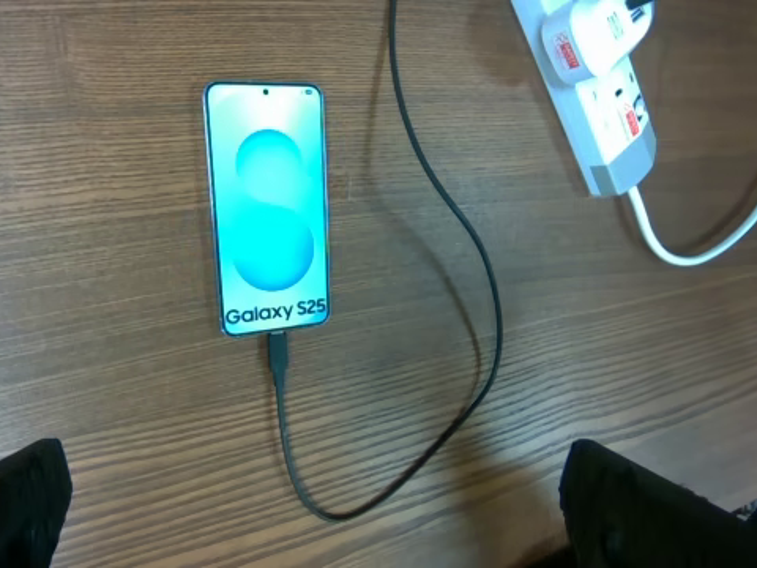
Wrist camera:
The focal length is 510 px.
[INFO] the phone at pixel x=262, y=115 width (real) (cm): 7.0
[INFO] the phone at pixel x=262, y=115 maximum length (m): 0.143
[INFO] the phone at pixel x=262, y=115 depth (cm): 29.2
